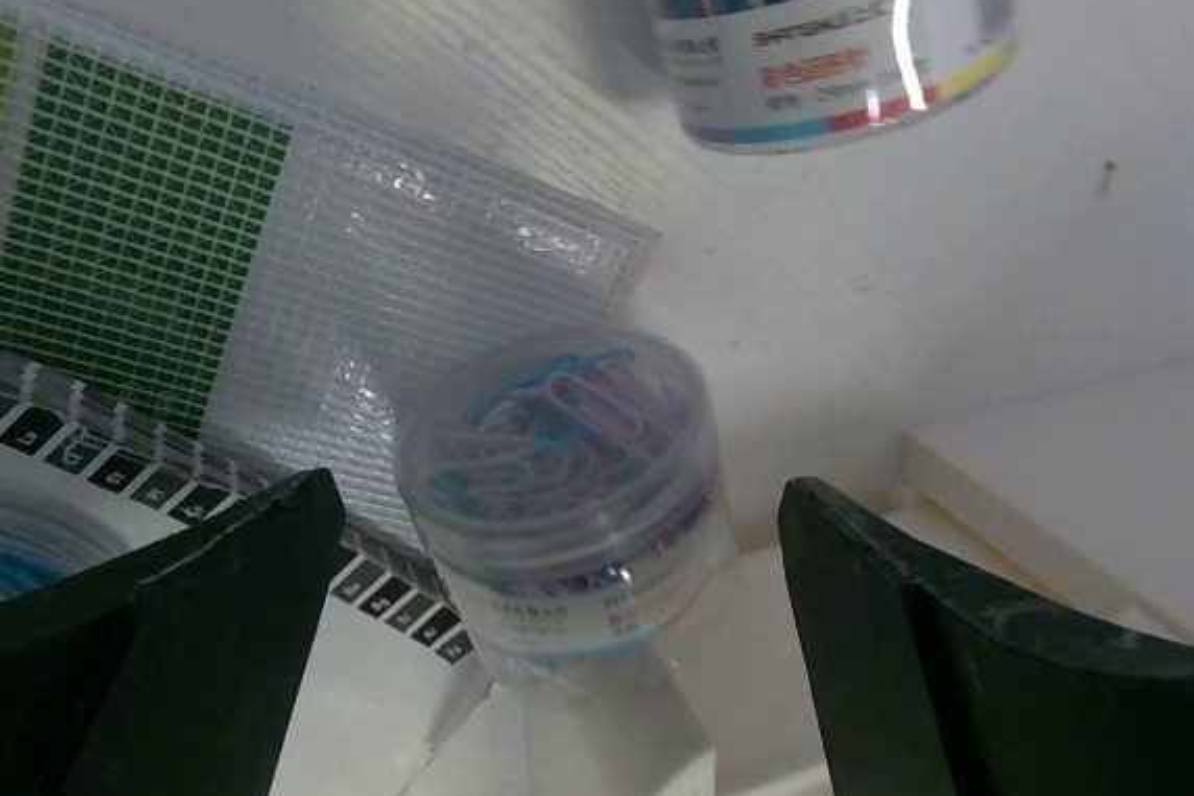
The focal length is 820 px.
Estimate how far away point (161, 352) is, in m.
0.152
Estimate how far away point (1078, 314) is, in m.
0.233
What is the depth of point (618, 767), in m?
0.154
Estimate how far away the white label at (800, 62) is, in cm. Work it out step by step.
Actual size ≈ 5.3 cm
Endpoints: (676, 100), (1012, 0)
Apparent size = √((1012 - 676)² + (100 - 0)²) = 351 px
Distance from the camera = focal length · actual size / apparent size = 820 · 5.3 / 351 = 12.4 cm
